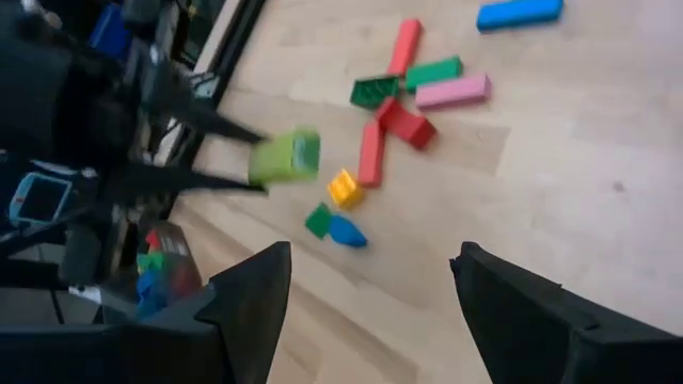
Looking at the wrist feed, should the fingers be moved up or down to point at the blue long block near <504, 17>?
up
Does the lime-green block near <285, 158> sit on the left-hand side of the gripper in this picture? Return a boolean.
true
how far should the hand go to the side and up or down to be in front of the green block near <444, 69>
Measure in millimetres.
97 to the right, 51 up
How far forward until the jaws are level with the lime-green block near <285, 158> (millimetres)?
72
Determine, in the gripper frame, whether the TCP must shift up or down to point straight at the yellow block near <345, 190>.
down
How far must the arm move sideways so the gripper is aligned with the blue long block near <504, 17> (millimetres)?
151 to the right
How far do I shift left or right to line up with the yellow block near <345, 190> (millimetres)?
10 to the left
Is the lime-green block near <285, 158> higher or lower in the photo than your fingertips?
higher
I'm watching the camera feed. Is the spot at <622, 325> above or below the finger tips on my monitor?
below
